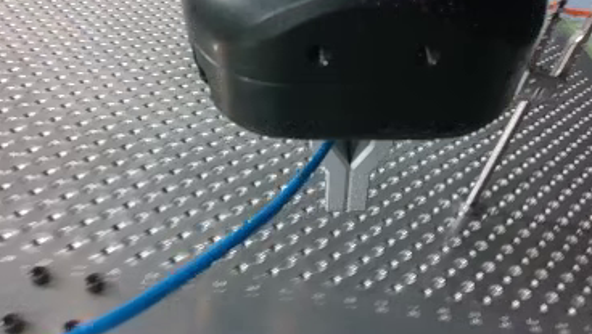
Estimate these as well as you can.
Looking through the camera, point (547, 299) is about 32 cm away.
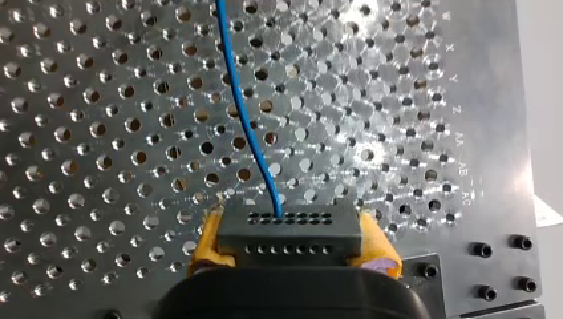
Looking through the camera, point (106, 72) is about 24 cm away.
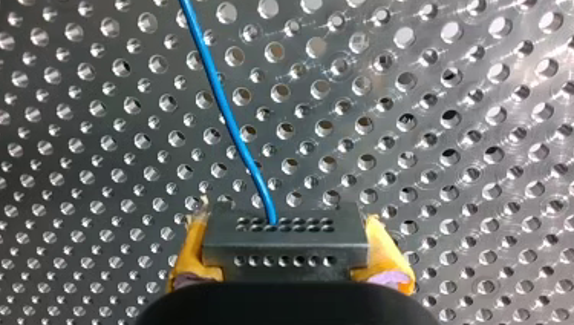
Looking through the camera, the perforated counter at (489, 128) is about 22 cm away.
